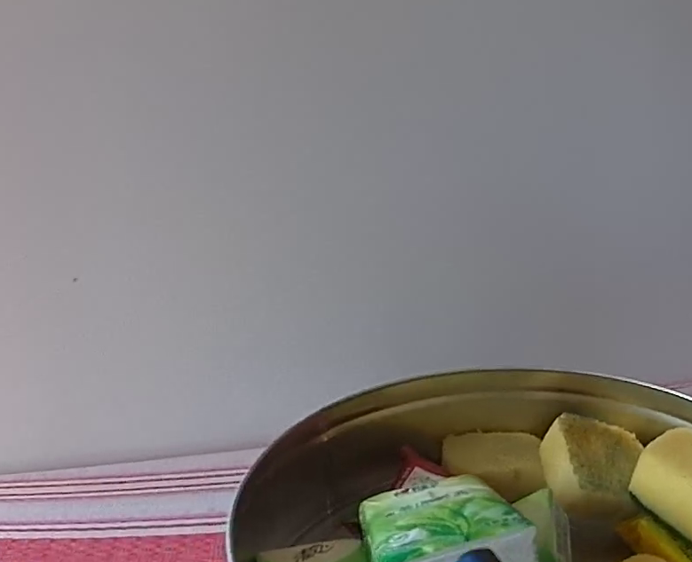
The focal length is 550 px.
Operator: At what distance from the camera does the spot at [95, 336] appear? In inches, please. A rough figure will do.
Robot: Somewhere near 13 in.
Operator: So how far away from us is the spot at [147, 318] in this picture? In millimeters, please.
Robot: Its depth is about 337 mm.
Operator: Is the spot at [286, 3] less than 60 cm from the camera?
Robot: Yes.
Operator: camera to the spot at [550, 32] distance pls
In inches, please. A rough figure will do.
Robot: Somewhere near 14 in.
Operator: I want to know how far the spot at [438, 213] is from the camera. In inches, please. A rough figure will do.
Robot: Around 14 in.
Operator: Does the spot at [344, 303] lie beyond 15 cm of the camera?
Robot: Yes.
